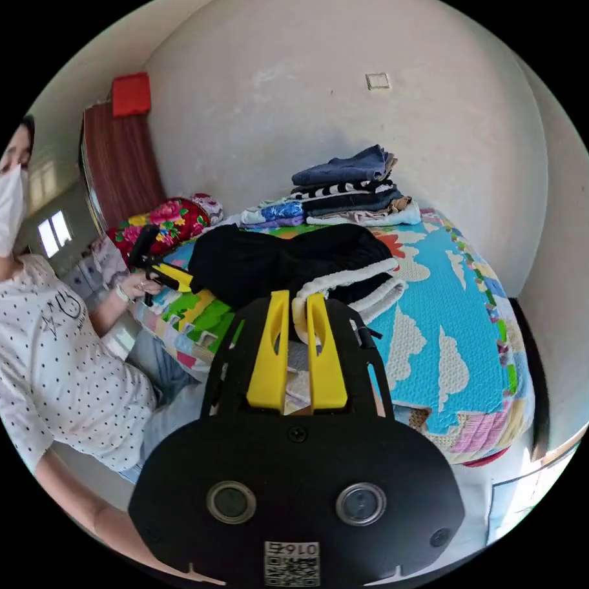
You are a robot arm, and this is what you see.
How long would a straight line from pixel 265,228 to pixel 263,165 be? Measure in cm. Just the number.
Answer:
65.4
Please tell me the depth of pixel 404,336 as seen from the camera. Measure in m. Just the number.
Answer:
0.273
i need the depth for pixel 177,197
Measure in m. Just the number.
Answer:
1.492
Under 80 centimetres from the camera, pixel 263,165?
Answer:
No
